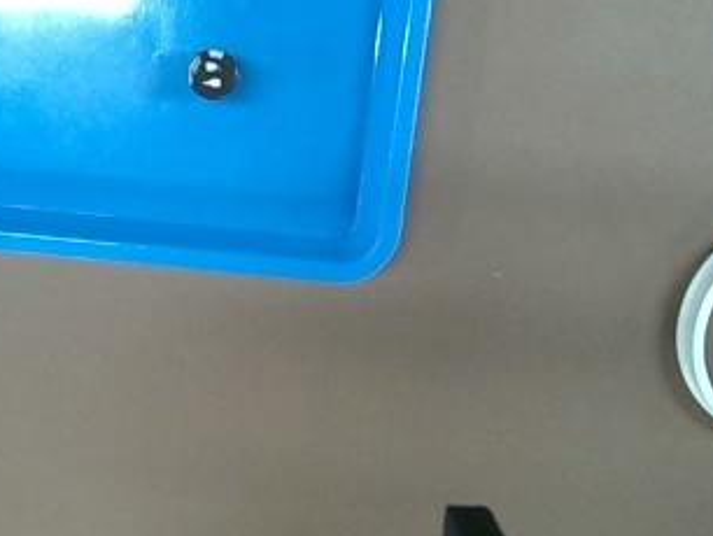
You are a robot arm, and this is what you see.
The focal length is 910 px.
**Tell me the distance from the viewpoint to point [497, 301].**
645 millimeters

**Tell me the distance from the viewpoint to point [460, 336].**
646 millimeters

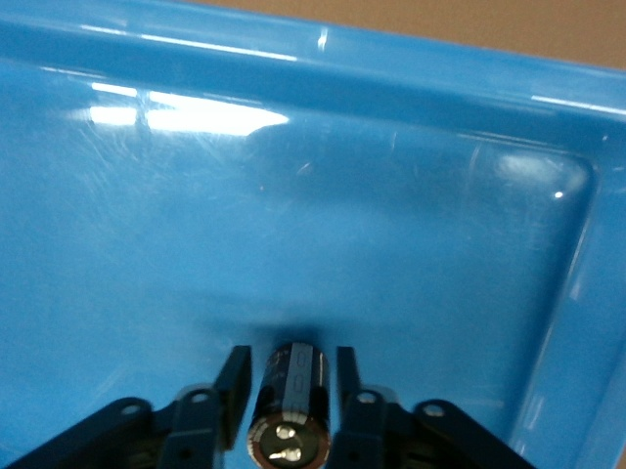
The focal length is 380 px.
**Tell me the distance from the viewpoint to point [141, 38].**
116 millimeters

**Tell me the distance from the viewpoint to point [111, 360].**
179 millimeters

